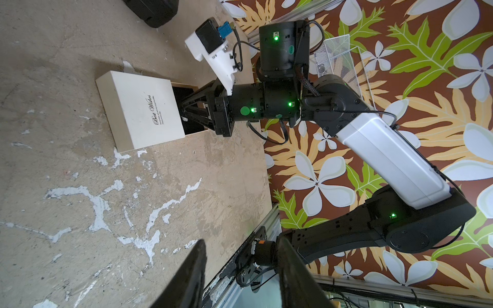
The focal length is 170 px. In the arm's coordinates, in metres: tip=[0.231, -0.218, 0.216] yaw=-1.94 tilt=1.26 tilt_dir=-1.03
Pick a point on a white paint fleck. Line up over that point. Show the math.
White paint fleck: pixel (153, 216)
Going straight down, the gripper lands at: (74, 238)
Error right in the picture ≈ 0.088 m
Error up in the picture ≈ 0.025 m
Picture right, in the arm's axes = (cos(yaw), sin(yaw)) = (cos(-1.94), sin(-1.94)) = (-0.361, -0.933)
Picture up, in the arm's axes = (-sin(yaw), cos(yaw)) = (0.933, -0.361)
Move = error right × picture right + error up × picture up = 0.088 × (-0.361, -0.933) + 0.025 × (0.933, -0.361) = (-0.008, -0.091) m
Target = tip + move = (0.231, -0.218) + (-0.008, -0.091) = (0.223, -0.309) m
Length of the move = √((-0.008)² + (-0.091)²) = 0.091 m
Already lined up (within 0.02 m)? 0.091 ≥ 0.02, so no
